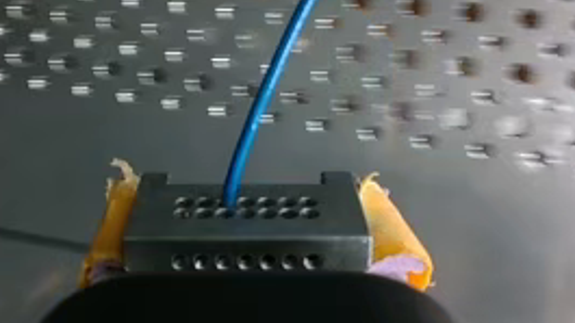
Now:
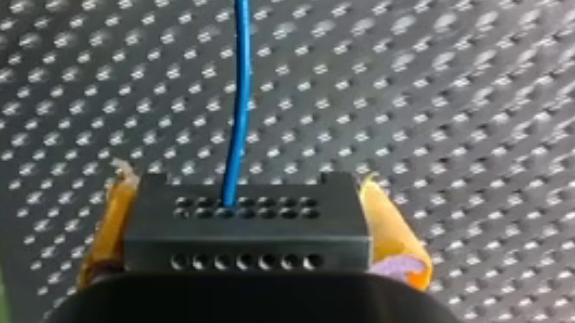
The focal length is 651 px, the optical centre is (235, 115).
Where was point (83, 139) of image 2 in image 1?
out of view
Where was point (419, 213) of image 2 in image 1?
out of view
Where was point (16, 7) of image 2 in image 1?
out of view
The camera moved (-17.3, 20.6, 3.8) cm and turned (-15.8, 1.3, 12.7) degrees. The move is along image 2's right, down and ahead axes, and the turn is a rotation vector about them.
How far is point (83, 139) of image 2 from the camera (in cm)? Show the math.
Match in image 1: out of view, so can't triangulate
Estimated depth: about 38.2 cm
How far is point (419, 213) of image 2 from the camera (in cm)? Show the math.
Match in image 1: out of view, so can't triangulate
Estimated depth: about 37.4 cm
